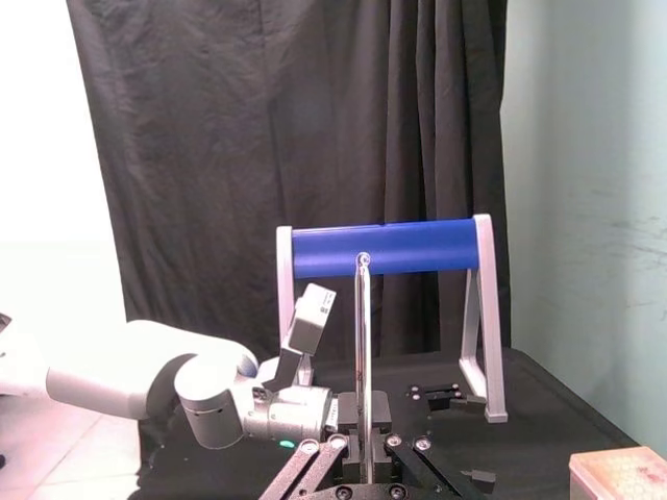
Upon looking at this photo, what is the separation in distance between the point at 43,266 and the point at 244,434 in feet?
5.652

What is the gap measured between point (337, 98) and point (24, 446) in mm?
2005

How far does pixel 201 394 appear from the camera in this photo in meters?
0.379

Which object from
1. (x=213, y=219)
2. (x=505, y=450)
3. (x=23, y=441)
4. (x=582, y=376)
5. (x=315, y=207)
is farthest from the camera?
(x=23, y=441)

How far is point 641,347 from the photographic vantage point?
82.9 cm

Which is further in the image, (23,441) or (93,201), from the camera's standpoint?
(23,441)

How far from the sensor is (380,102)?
43.44 inches

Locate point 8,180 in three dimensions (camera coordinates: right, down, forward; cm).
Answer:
(-132.9, -30.8, 164.3)

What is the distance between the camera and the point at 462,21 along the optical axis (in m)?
0.844

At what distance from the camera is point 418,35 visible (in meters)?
0.931

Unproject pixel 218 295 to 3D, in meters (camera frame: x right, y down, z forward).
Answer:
(-0.417, 0.135, 1.435)

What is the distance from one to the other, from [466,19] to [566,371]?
3.003ft

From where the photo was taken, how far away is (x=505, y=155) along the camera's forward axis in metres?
1.318

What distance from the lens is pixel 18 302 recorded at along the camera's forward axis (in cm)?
177.8

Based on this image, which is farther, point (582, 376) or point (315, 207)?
point (315, 207)

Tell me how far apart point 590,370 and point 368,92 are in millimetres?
915

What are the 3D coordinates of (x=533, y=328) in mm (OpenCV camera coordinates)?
(602, 222, 1259)

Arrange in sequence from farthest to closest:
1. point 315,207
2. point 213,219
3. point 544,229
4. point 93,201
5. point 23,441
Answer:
1. point 23,441
2. point 93,201
3. point 213,219
4. point 315,207
5. point 544,229

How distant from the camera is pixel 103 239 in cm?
155.9

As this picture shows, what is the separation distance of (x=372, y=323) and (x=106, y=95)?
1.207 meters

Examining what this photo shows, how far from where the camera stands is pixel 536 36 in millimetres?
1087

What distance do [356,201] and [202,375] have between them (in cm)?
86.9
